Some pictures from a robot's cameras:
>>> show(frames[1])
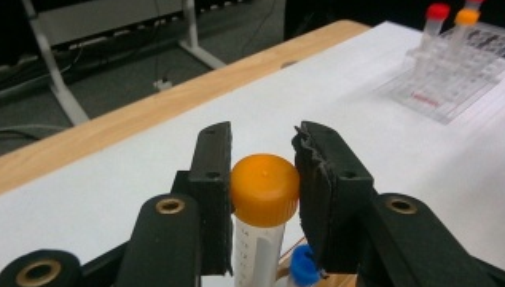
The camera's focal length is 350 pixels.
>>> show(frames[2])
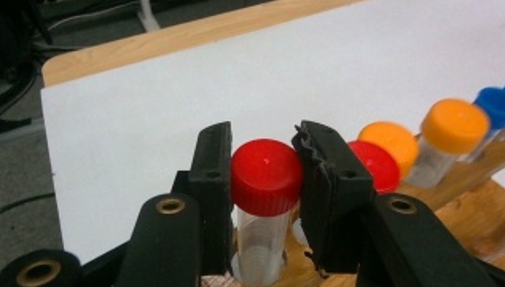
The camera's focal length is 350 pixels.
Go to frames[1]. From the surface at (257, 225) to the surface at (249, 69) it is 0.525m.
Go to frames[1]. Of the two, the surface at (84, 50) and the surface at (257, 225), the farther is the surface at (84, 50).
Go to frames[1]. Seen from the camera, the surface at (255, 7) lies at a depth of 2.532m.
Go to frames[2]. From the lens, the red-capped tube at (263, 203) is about 0.086m away.
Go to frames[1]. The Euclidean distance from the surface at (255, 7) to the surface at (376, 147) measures 2.351m.
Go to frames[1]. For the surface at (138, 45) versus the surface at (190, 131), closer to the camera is the surface at (190, 131).
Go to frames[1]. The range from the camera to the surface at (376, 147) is 0.411m.
